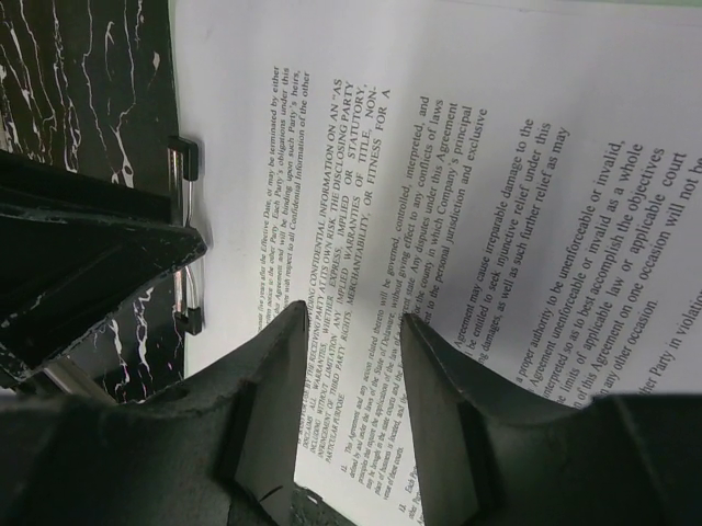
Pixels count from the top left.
the clip distance to camera ... 177 mm
